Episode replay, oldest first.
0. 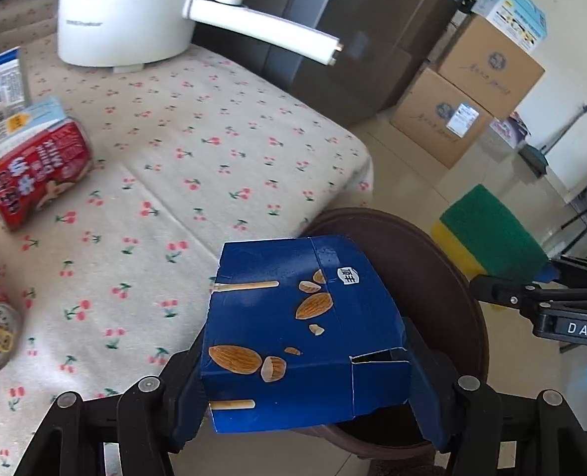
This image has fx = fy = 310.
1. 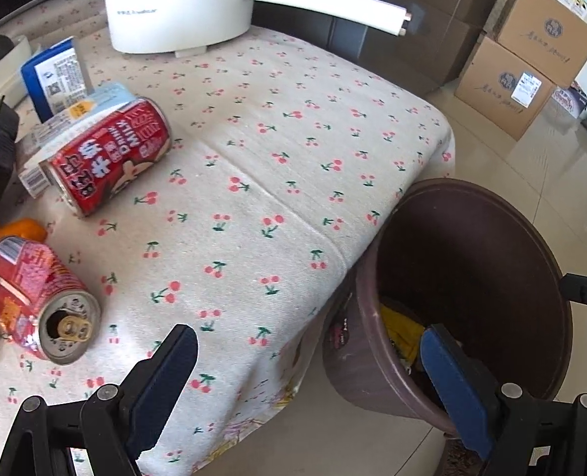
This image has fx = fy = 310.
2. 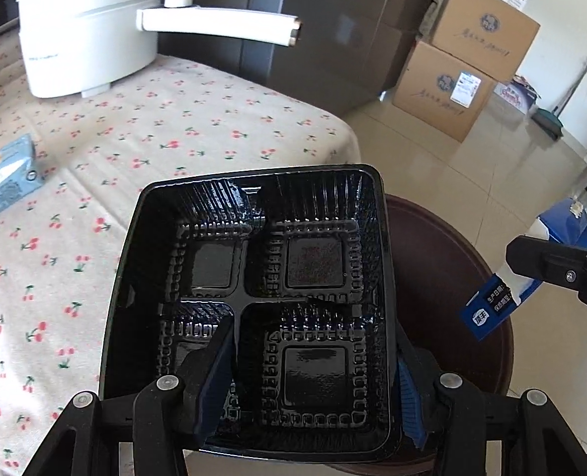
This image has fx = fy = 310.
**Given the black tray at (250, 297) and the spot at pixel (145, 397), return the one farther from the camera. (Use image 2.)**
The black tray at (250, 297)

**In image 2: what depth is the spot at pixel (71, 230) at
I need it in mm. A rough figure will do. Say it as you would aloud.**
One hundred eighty millimetres

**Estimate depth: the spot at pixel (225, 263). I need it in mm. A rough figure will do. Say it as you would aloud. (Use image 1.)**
One hundred seventy-four millimetres

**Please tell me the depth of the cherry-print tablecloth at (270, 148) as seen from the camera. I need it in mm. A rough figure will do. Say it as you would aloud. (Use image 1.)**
Two hundred thirty-six millimetres

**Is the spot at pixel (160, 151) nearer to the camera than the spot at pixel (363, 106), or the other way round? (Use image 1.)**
The spot at pixel (160, 151)

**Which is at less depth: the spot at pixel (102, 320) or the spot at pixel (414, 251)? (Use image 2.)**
The spot at pixel (102, 320)

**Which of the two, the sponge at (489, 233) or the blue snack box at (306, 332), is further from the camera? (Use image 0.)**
The sponge

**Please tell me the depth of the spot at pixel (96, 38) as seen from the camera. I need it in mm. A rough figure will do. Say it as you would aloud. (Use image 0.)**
Two hundred fifty-two millimetres

